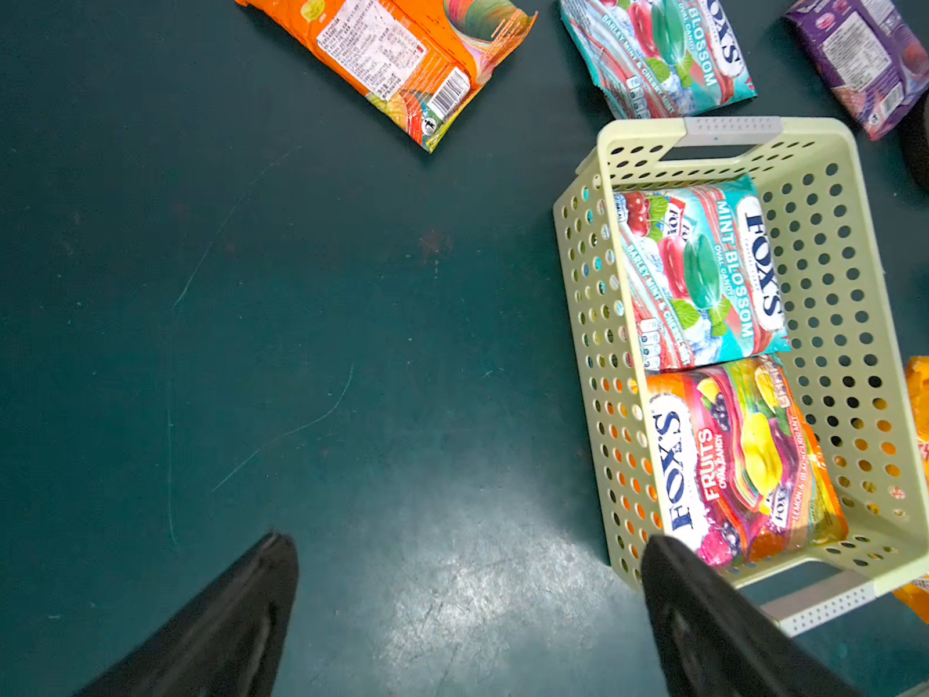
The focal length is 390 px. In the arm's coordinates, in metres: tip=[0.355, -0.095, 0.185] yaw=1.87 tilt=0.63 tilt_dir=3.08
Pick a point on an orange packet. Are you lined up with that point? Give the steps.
Orange packet: at (416, 51)
Spot straight below the gripper: (405, 448)
Error right in the image ≈ 0.001 m
Error up in the image ≈ 0.255 m
Image right, in the arm's axes = (cos(yaw), sin(yaw)) = (cos(1.87), sin(1.87)) = (-0.295, 0.956)
Image up, in the arm's axes = (-sin(yaw), cos(yaw)) = (-0.956, -0.295)
Move = error right × image right + error up × image up = 0.001 × (-0.295, 0.956) + 0.255 × (-0.956, -0.295) = (-0.244, -0.074) m
Target = tip + move = (0.355, -0.095) + (-0.244, -0.074) = (0.111, -0.169) m
Distance to move = √((-0.244)² + (-0.074)²) = 0.255 m
Lined up (within 0.02 m)? 0.255 ≥ 0.02, so no
